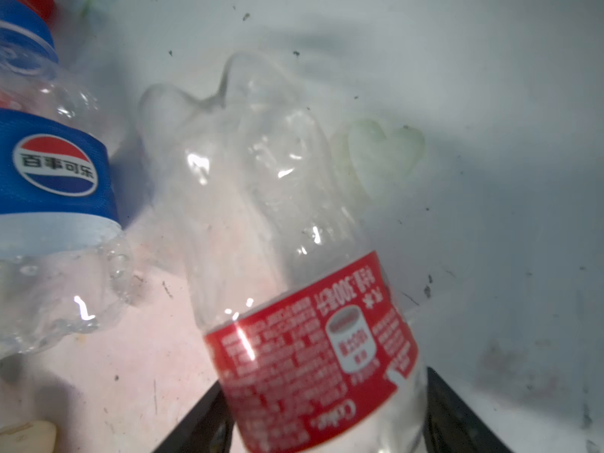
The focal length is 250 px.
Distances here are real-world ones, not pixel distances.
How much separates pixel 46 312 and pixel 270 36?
150 millimetres

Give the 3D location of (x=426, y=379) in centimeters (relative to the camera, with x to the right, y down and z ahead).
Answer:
(4.2, 4.9, 8.1)

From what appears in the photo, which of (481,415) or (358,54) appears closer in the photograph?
(481,415)

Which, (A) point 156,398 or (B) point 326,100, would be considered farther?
(A) point 156,398

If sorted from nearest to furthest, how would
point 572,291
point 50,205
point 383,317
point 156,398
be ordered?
point 383,317 → point 572,291 → point 50,205 → point 156,398

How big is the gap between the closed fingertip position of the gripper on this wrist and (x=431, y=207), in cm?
8.0

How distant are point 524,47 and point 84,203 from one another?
195mm

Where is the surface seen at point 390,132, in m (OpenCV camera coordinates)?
(0.040, -0.039, 0.112)

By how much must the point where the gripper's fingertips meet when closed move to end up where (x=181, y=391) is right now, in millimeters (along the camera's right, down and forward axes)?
(-72, 28, 48)

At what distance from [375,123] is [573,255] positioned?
9.3 centimetres

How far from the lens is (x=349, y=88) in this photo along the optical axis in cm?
11.9

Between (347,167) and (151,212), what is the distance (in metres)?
0.110

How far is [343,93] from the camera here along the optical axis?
119mm

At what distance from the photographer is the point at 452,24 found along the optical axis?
4.18 inches

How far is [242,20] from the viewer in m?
0.137

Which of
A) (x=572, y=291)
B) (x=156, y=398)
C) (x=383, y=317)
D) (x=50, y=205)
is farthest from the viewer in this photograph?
(x=156, y=398)

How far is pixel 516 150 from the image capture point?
3.80 inches

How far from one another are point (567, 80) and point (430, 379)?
0.389 ft

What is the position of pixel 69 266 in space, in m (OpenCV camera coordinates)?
(-0.102, 0.017, 0.122)

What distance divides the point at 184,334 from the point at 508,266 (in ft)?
0.514

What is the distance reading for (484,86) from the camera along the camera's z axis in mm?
101

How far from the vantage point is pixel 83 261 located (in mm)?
127

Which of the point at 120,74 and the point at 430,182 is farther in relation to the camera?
the point at 120,74

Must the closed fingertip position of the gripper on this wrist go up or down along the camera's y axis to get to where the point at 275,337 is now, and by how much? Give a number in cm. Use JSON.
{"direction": "up", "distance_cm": 3.0}

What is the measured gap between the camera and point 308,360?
0.057m

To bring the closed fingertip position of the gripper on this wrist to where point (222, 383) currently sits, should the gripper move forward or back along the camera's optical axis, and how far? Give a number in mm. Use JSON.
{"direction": "back", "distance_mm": 24}

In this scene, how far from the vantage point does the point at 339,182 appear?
11.8 cm
